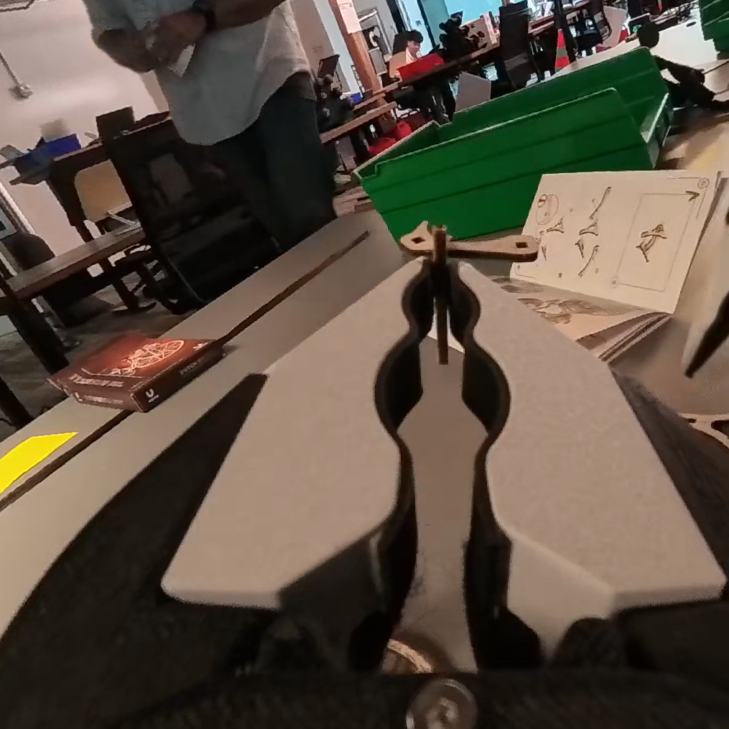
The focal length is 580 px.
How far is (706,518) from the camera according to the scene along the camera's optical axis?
0.068m

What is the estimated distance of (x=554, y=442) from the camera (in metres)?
0.081

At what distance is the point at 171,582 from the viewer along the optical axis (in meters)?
0.071

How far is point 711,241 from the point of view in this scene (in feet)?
1.184

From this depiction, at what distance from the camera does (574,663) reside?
58 millimetres

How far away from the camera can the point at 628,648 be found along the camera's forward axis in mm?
58

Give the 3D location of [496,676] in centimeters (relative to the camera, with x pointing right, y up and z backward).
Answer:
(1.3, -2.8, -5.4)

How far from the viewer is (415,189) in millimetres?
580

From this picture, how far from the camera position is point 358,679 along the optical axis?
0.056 m

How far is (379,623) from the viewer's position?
0.721 ft

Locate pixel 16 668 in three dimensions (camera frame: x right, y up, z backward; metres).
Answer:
(-0.033, -0.029, -0.065)
